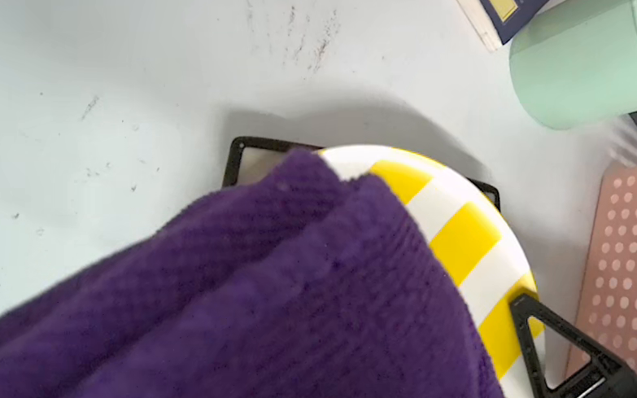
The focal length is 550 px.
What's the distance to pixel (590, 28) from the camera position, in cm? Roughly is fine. Approximately 38 cm
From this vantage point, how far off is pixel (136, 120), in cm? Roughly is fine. Approximately 37 cm
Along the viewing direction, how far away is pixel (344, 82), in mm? Approximately 413 mm
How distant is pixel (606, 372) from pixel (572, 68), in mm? Approximately 213 mm
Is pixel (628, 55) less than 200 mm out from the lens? No
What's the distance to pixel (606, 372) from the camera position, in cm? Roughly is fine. Approximately 33 cm
